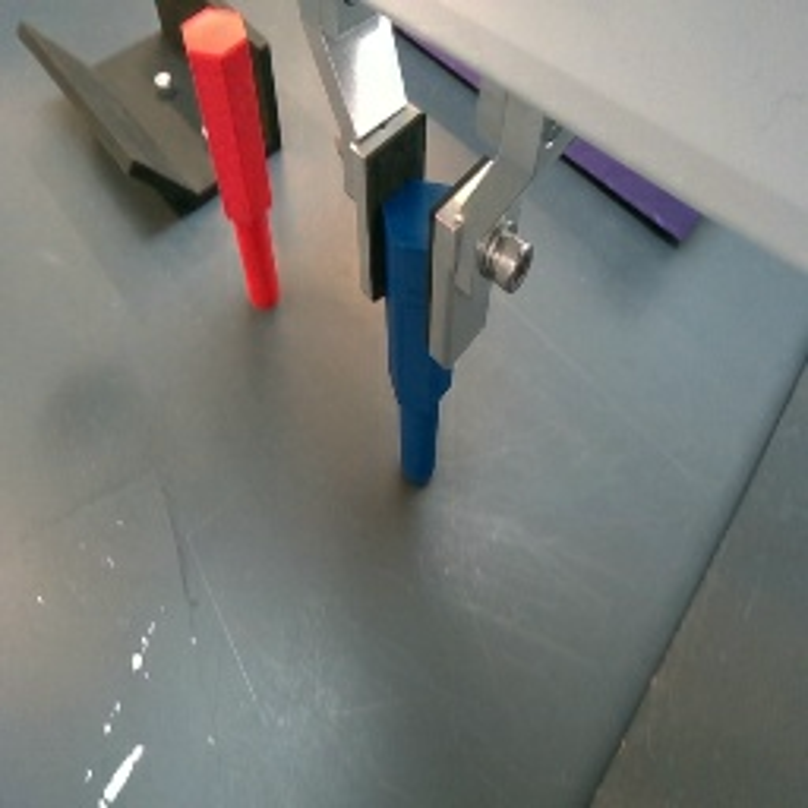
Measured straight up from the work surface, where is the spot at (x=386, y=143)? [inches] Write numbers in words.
Four inches.
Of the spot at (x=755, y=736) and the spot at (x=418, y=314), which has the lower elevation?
The spot at (x=755, y=736).
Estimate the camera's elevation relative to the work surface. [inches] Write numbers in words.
Eight inches.
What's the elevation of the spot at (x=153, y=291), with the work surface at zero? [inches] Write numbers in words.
Zero inches.
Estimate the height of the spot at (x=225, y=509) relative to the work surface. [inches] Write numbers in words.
Zero inches.
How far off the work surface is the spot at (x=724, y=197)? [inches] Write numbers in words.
Six inches.
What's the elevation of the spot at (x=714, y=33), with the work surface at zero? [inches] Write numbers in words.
Six inches.
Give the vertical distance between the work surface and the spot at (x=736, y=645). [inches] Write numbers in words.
One inch.
